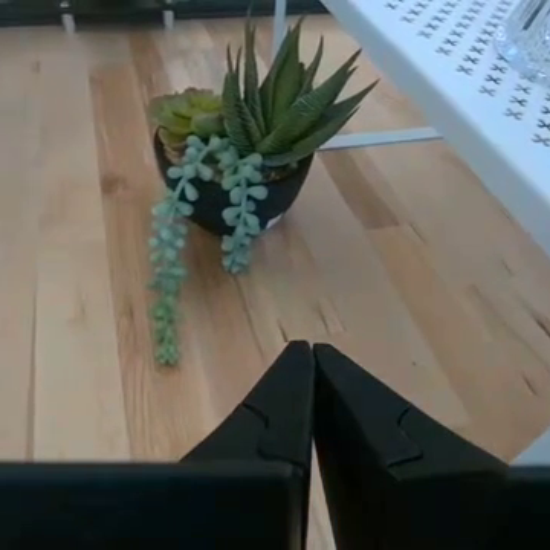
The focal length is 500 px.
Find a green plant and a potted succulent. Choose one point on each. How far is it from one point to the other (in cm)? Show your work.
Green plant: pixel (286, 115), depth ≈ 27.1 cm
Potted succulent: pixel (239, 138), depth ≈ 27.8 cm
Gap in the image plane ≈ 2.8 cm
Depth gap = 27.8 − 27.1 = 0.7 cm
Straight-line distance = √(gap in the image plane² + depth gap²) = √(2.8² + 0.7²) = 2.9 cm
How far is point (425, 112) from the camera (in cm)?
18.8
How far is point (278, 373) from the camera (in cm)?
8.7
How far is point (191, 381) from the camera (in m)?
0.266
